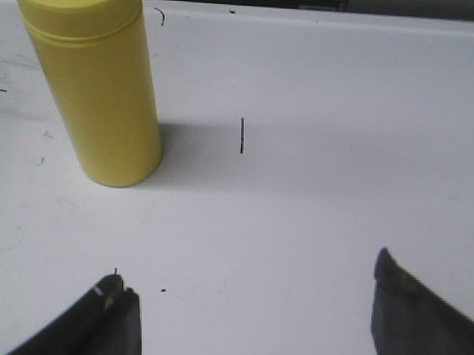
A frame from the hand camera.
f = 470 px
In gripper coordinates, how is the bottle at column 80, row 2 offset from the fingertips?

Left by 8.2cm; up by 6.9cm; forward by 14.3cm

